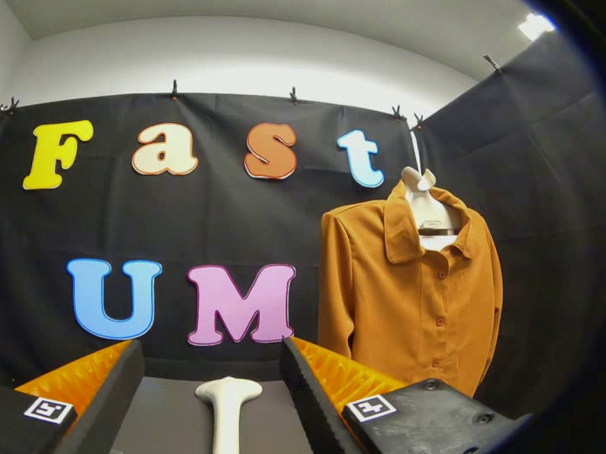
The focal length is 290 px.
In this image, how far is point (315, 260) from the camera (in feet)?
3.21

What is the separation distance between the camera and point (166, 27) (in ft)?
3.58

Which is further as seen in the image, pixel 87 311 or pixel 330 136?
pixel 330 136

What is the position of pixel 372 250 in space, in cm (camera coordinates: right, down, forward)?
(11.9, 4.4, 47.2)

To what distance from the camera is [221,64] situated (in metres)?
1.11

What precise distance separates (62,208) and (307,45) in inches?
61.29

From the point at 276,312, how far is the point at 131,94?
1122mm

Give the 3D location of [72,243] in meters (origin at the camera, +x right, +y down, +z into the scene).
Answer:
(-0.765, 0.071, 0.734)

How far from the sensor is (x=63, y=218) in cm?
73.0

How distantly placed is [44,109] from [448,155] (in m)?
1.80

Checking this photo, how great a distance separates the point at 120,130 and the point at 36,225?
0.53 metres

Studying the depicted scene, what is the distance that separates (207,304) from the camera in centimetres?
84.4

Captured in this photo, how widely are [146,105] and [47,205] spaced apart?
0.59m

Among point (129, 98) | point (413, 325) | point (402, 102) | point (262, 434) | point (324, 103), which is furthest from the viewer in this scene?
point (402, 102)

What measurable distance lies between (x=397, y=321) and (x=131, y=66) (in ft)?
4.94

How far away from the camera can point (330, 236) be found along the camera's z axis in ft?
1.57

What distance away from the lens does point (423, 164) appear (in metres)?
1.29

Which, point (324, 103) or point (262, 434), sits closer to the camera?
point (262, 434)

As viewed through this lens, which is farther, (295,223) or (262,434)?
(295,223)

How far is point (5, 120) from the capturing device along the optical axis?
647 mm

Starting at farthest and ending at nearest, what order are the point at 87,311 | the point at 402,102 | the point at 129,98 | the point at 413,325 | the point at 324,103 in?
the point at 402,102
the point at 324,103
the point at 129,98
the point at 87,311
the point at 413,325

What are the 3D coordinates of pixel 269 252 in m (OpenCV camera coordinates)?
(-0.108, 0.096, 0.941)

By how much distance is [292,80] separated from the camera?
120.5 cm
